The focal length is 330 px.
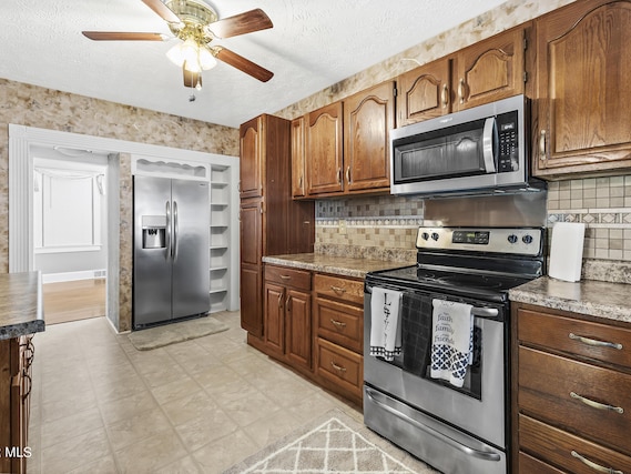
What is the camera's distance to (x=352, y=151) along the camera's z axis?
2.57m

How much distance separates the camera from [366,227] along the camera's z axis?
9.56 ft

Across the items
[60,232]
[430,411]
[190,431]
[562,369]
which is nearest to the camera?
[562,369]

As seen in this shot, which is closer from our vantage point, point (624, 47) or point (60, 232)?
point (624, 47)

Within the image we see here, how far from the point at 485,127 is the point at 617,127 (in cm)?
54

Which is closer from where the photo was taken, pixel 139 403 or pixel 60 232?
pixel 139 403

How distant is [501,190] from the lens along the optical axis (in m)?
1.86

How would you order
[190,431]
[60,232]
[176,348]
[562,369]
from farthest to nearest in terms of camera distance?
1. [60,232]
2. [176,348]
3. [190,431]
4. [562,369]

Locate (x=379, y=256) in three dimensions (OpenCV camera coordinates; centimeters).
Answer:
(55, 17, 275)

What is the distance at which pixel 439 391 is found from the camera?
63.1 inches

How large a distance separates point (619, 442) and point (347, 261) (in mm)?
1844

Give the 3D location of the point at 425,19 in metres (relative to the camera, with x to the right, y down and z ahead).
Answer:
(0.75, -1.48, 2.22)

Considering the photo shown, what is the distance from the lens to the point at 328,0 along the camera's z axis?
6.73 feet

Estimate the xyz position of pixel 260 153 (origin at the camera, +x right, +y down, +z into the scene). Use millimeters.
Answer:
(-518, -789, 3143)

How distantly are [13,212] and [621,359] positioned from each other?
451 centimetres

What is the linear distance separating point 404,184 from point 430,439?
1456mm

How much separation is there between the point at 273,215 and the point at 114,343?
216cm

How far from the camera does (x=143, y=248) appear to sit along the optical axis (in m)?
3.94

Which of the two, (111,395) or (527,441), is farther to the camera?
(111,395)

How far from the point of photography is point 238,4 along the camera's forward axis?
212 cm

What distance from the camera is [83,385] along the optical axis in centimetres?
261

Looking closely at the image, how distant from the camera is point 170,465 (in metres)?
1.73

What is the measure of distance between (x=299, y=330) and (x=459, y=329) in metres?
1.41
